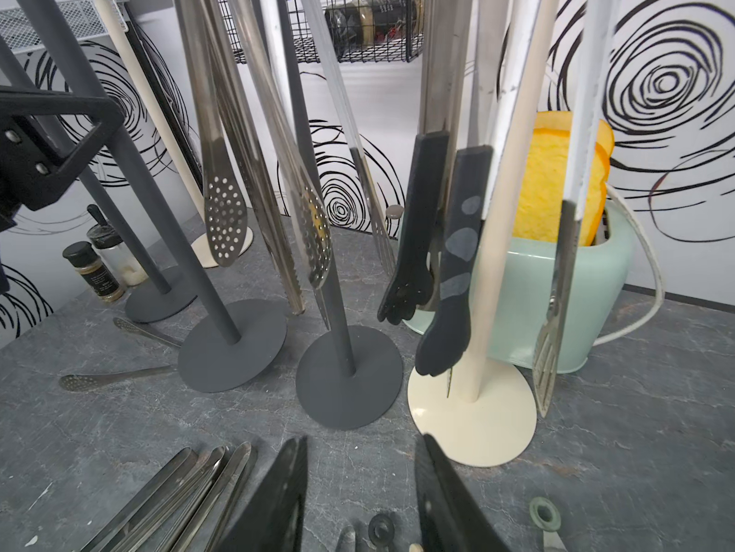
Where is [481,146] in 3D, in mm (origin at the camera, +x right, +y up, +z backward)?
(50, 53, -136)

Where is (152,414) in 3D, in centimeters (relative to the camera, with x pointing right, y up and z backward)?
(-27.9, -16.8, -39.3)

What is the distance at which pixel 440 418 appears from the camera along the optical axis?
347 millimetres

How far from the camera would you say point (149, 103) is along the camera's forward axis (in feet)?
1.561

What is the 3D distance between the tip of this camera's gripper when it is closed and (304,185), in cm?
12.3

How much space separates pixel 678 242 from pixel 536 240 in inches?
11.34

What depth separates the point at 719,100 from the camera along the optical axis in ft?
1.089

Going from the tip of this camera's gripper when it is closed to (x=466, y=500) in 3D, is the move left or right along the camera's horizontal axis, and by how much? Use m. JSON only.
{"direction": "right", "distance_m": 0.023}

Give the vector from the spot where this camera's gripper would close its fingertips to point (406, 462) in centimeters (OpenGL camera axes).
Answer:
(4.3, -13.1, -22.8)

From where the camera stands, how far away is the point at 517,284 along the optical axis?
30.6 cm

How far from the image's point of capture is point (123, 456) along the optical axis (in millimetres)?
358

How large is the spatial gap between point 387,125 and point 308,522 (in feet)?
1.705

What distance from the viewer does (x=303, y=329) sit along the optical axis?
46.8cm

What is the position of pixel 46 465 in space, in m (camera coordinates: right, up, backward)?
(-0.386, -0.213, -0.361)

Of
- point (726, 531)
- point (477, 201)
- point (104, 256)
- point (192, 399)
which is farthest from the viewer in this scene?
point (104, 256)

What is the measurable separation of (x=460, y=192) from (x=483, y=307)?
0.145 metres

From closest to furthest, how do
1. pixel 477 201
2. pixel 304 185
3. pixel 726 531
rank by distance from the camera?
pixel 477 201 < pixel 304 185 < pixel 726 531

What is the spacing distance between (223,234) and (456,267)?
0.479ft

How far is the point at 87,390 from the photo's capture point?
1.406ft

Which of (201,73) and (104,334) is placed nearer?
(201,73)

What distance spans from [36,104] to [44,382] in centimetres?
44.8

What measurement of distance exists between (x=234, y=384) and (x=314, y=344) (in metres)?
0.119

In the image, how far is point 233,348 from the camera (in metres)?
0.392

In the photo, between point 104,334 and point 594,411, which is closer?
point 594,411

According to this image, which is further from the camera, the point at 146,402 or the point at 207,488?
the point at 146,402

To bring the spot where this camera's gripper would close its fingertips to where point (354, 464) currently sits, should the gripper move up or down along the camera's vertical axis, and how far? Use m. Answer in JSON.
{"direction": "down", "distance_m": 0.136}

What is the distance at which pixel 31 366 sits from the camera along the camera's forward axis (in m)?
0.472
